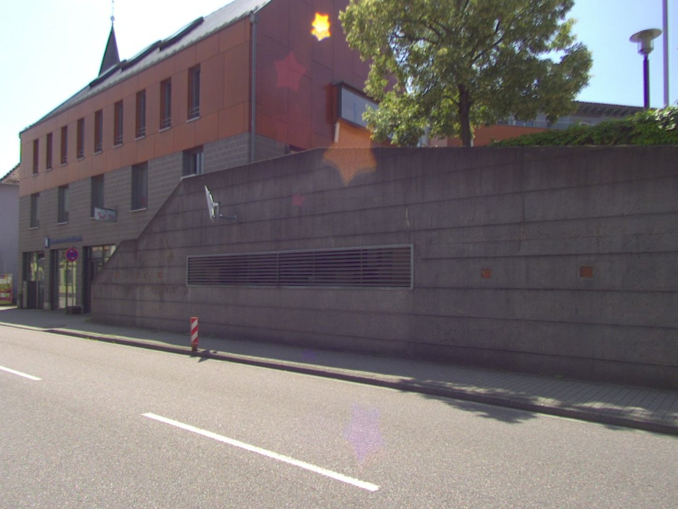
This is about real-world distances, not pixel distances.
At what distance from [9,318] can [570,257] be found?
866 inches

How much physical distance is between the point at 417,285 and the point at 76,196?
19.1 metres

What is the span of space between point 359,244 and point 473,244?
2367 mm

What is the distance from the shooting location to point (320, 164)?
1093cm

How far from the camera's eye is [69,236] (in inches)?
891

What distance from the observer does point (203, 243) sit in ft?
43.7

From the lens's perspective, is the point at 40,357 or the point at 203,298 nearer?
the point at 40,357

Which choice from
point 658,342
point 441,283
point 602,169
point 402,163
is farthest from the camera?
point 402,163

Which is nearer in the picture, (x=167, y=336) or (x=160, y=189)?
(x=167, y=336)

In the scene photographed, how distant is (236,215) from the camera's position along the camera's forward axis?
493 inches

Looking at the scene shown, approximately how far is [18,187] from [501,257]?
3419 centimetres

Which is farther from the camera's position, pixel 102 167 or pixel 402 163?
pixel 102 167

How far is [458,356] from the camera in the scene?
8.87m

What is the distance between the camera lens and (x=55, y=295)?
24317 millimetres

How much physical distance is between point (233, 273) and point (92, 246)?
12.0 meters

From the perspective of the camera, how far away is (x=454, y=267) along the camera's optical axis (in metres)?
8.98

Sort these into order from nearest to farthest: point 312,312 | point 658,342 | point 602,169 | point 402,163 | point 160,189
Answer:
point 658,342
point 602,169
point 402,163
point 312,312
point 160,189

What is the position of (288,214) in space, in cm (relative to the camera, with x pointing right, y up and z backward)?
(-118, 89, -1143)

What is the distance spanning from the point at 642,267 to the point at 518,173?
2.24m

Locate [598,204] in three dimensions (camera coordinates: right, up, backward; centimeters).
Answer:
(374, 69, -764)

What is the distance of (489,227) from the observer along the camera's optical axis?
8622 mm

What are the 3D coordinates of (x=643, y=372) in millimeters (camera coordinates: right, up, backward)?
(4155, -1577, -7225)

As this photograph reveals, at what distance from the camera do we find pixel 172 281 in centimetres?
1407
